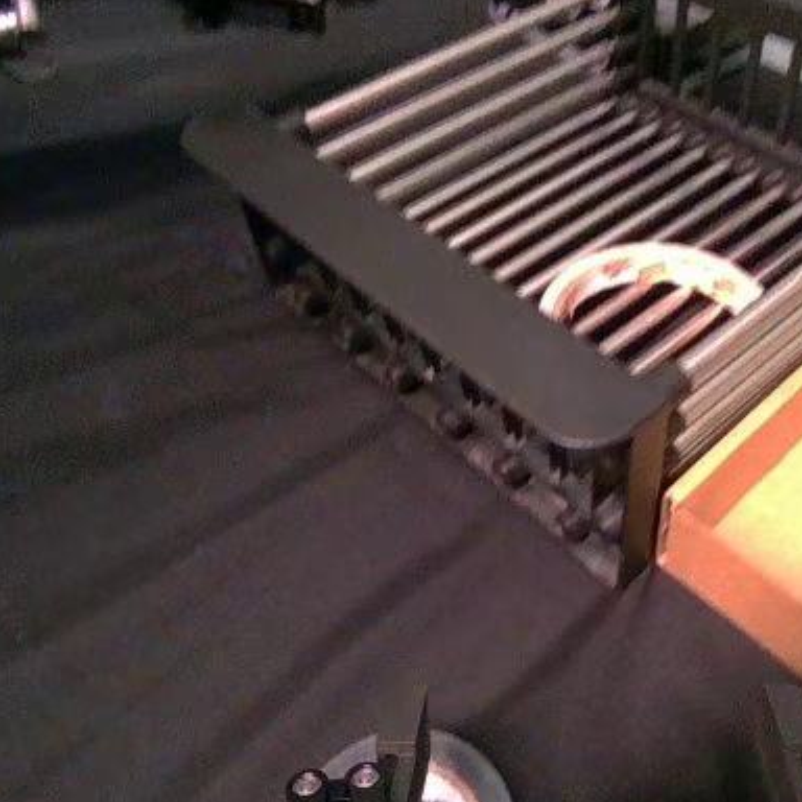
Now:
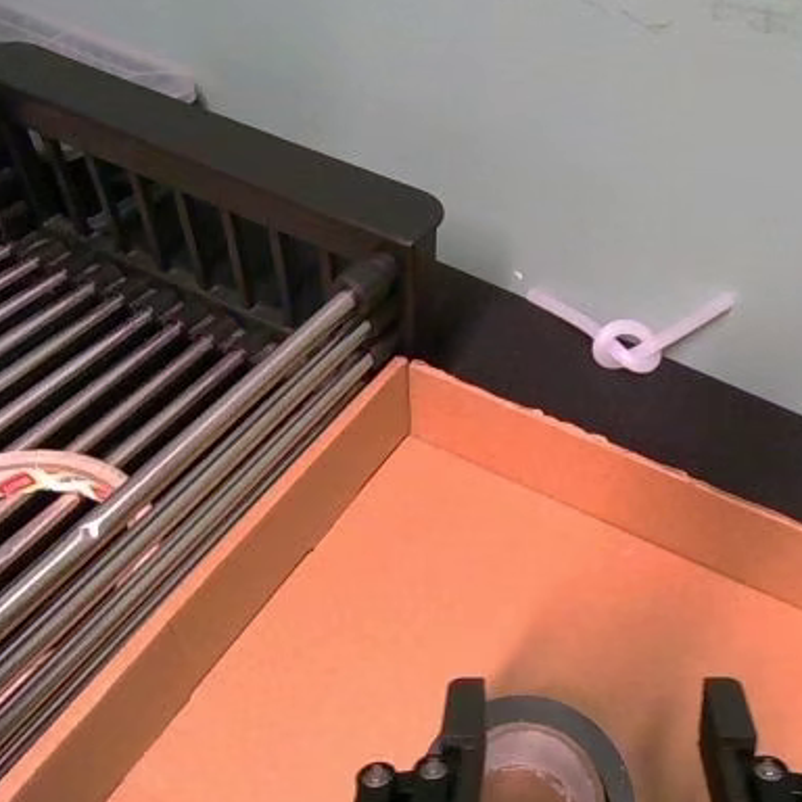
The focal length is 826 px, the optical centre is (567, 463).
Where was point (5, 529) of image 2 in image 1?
[639, 305]
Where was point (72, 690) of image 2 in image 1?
[741, 410]
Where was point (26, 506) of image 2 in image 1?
[650, 293]
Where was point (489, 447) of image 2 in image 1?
out of view
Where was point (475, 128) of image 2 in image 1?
out of view
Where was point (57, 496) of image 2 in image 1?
[675, 287]
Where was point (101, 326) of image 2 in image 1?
[688, 170]
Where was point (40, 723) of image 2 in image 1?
[723, 426]
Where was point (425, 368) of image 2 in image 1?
out of view
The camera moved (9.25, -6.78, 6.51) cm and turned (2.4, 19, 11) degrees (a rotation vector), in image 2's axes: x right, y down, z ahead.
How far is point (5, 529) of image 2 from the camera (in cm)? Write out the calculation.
Same point in image 1: (639, 305)
Lens distortion: small
Without the rotation = (639, 305) rotated by (-2.4, -19, -11) degrees = (333, 352)
Shift in x = 333 − 5 = 328 px
Pixels from centre = 333 − 567 = -234 px
Depth = (focal length × move right − pixels from centre × move ahead) / shift = (826 × 9.25 − (-234) × 6.51) / 328 = (7640.5 − (-1523.34)) / 328 = 9163.84 / 328 = 27.9 cm
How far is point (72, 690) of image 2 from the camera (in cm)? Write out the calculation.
Same point in image 1: (741, 410)
Lens distortion: small
Without the rotation = (741, 410) rotated by (-2.4, -19, -11) degrees = (456, 440)
Shift in x = 456 − 72 = 384 px
Pixels from centre = 456 − 567 = -111 px
Depth = (focal length × move right − pixels from centre × move ahead) / shift = (826 × 9.25 − (-111) × 6.51) / 384 = (7640.5 − (-722.61)) / 384 = 8363.11 / 384 = 21.8 cm
